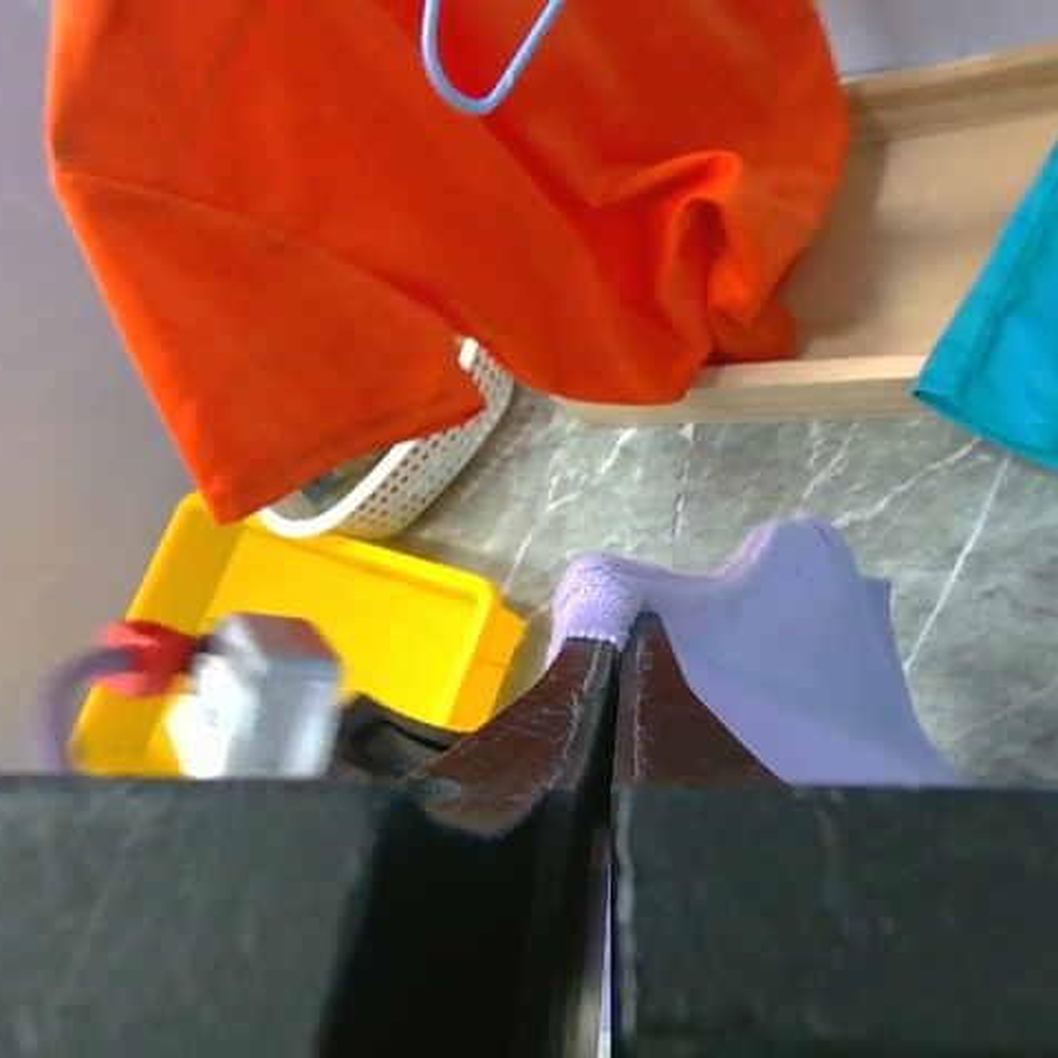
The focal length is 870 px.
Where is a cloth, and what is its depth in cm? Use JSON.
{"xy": [296, 225], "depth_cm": 35.3}
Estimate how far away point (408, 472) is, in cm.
63.9
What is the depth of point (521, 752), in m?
0.09
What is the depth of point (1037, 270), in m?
0.47
